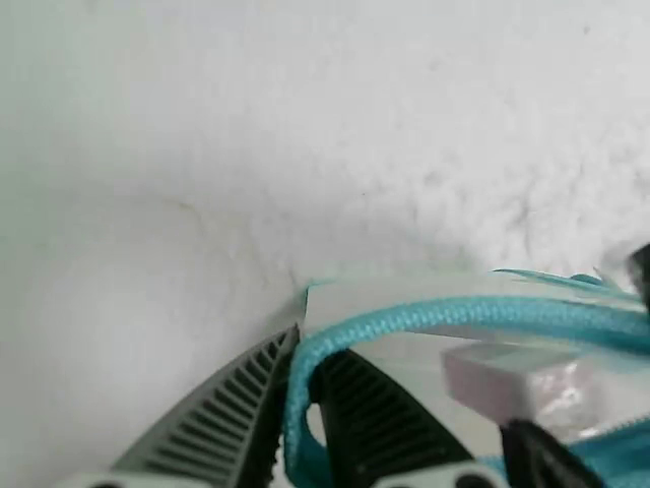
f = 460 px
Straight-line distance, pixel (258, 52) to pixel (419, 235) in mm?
163 mm
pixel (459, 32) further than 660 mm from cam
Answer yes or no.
no
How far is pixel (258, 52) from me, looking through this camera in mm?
310 mm
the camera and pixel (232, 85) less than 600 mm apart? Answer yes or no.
yes
